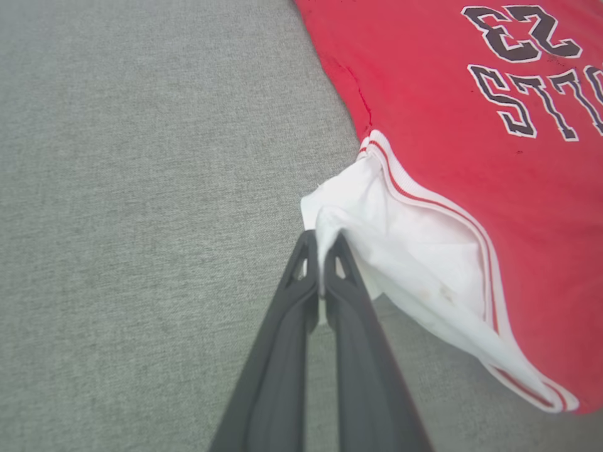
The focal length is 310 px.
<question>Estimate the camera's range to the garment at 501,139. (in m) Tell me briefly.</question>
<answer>0.182m.</answer>
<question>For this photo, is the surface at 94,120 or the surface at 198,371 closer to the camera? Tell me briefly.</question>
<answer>The surface at 198,371, I think.</answer>
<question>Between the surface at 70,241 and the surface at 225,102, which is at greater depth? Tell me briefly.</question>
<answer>the surface at 225,102</answer>
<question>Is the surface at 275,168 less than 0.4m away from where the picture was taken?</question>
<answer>yes</answer>
